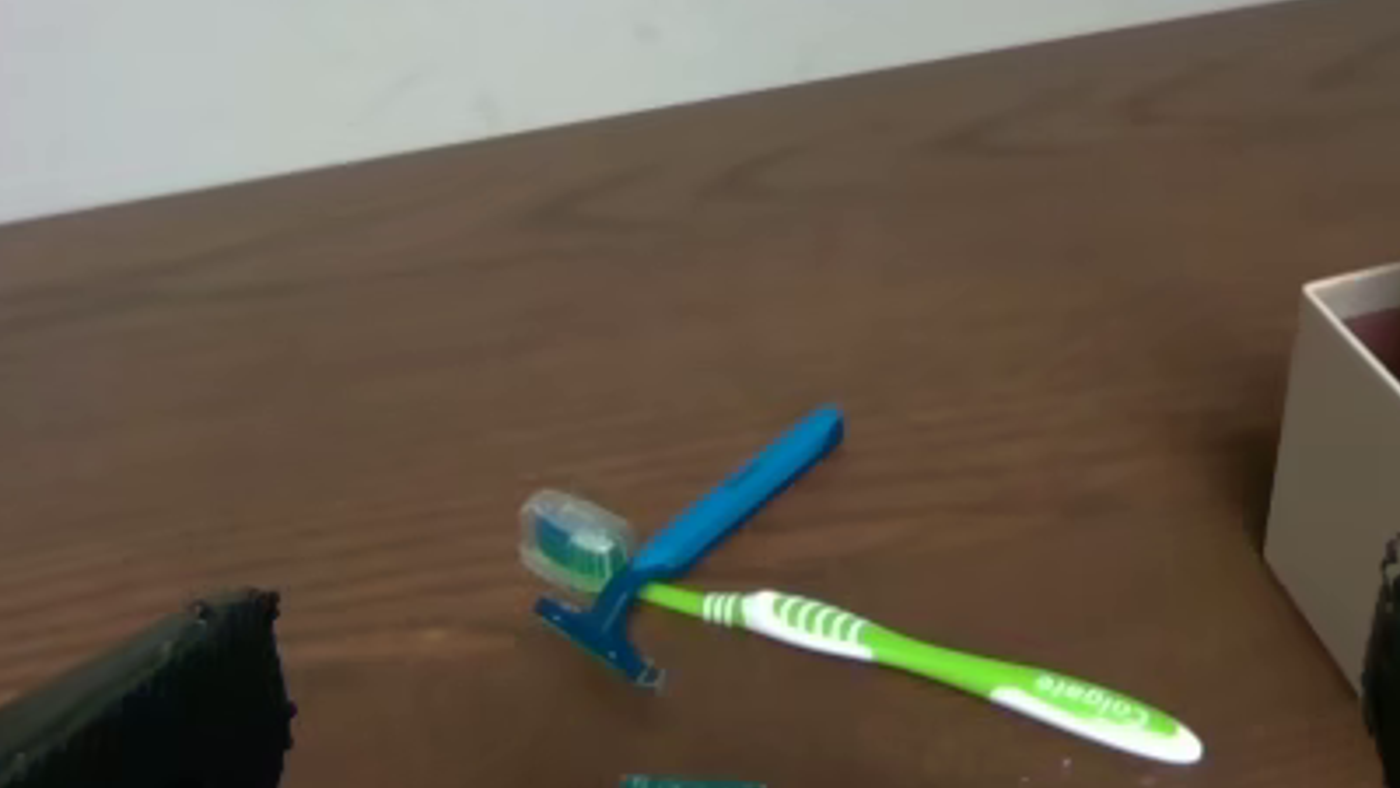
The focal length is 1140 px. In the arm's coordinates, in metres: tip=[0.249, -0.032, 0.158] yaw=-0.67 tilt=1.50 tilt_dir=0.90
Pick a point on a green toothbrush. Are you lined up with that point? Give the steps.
Green toothbrush: at (572, 534)
Where the gripper would land, going straight down: below the picture
Offset right in the picture ≈ -0.076 m
Offset up in the picture ≈ 0.168 m
Picture right, in the arm's axes = (cos(yaw), sin(yaw)) = (cos(-0.67), sin(-0.67)) = (0.784, -0.621)
Picture up, in the arm's axes = (-sin(yaw), cos(yaw)) = (0.621, 0.784)
Move = offset right × picture right + offset up × picture up = -0.076 × (0.784, -0.621) + 0.168 × (0.621, 0.784) = (0.045, 0.179) m
New position = tip + move = (0.249, -0.032) + (0.045, 0.179) = (0.294, 0.147) m
Distance to move = √(0.045² + 0.179²) = 0.185 m
Lined up (within 0.02 m)? 0.185 ≥ 0.02, so no
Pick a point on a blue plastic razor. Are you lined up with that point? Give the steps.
Blue plastic razor: at (736, 499)
Where the gripper would land, going straight down: below the picture
Offset right in the picture ≈ -0.032 m
Offset up in the picture ≈ 0.190 m
Picture right, in the arm's axes = (cos(yaw), sin(yaw)) = (cos(-0.67), sin(-0.67)) = (0.784, -0.621)
Picture up, in the arm's axes = (-sin(yaw), cos(yaw)) = (0.621, 0.784)
Move = offset right × picture right + offset up × picture up = -0.032 × (0.784, -0.621) + 0.190 × (0.621, 0.784) = (0.093, 0.169) m
New position = tip + move = (0.249, -0.032) + (0.093, 0.169) = (0.342, 0.137) m
Distance to move = √(0.093² + 0.169²) = 0.193 m
Lined up (within 0.02 m)? 0.193 ≥ 0.02, so no
